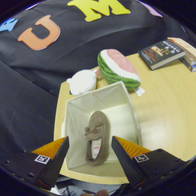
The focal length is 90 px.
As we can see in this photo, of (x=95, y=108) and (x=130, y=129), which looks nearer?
(x=130, y=129)

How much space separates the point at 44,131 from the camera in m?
0.721

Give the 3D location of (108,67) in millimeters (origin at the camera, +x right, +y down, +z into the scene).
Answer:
(46, -142, 342)

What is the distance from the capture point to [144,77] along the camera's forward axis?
1.267 ft

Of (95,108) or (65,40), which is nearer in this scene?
(95,108)

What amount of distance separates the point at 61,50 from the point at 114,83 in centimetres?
54.9

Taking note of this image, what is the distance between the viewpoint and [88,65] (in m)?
0.671

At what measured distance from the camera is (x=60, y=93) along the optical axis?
24.64 inches

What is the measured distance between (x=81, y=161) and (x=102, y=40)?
779 millimetres

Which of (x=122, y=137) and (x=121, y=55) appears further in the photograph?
(x=121, y=55)

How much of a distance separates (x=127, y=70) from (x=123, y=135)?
0.933 feet

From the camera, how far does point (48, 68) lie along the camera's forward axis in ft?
2.078

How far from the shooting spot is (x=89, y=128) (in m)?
0.339

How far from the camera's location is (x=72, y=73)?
725 mm

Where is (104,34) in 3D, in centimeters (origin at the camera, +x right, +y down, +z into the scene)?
(5.3, -49.4, 44.1)

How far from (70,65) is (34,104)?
1.819 ft

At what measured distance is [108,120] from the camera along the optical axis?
35.1 centimetres
